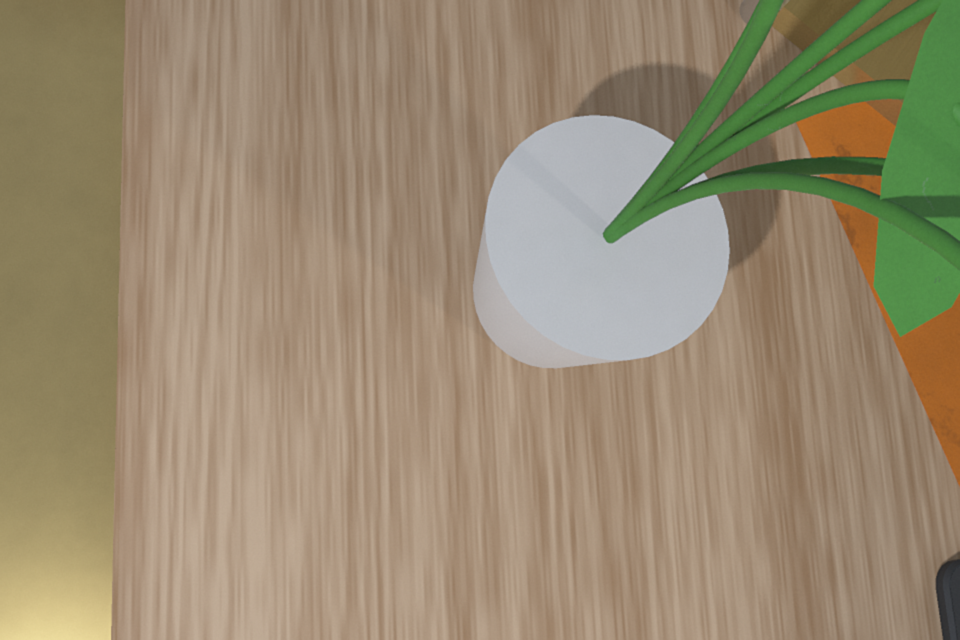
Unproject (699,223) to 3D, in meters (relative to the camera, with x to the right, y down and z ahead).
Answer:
(0.071, -0.031, 0.385)

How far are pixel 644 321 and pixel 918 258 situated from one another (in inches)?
5.79

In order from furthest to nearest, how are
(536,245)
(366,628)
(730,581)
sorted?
(730,581) > (366,628) > (536,245)

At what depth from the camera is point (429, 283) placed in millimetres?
436

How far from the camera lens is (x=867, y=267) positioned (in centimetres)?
47.8

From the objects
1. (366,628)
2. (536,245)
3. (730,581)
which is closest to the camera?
(536,245)

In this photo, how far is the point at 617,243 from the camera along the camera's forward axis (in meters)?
0.377

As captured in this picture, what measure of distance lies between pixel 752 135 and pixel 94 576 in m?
1.063

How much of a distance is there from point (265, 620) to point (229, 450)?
0.190 feet

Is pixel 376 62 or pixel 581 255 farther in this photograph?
pixel 376 62

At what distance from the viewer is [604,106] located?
18.50 inches

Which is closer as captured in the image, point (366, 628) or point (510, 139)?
point (366, 628)

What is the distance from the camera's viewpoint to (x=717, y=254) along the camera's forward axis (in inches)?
15.09

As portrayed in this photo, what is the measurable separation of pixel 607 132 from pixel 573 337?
7.0cm

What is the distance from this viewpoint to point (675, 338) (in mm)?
373

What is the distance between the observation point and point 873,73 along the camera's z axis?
0.484 meters

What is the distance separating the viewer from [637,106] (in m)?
0.473

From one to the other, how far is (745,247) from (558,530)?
13.6cm

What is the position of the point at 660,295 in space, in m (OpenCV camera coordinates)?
(0.057, -0.008, 0.376)

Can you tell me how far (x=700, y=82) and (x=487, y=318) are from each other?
0.144m

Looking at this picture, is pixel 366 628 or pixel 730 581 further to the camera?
pixel 730 581

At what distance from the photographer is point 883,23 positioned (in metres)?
0.251

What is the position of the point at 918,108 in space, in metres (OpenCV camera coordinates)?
(0.083, -0.040, 0.225)
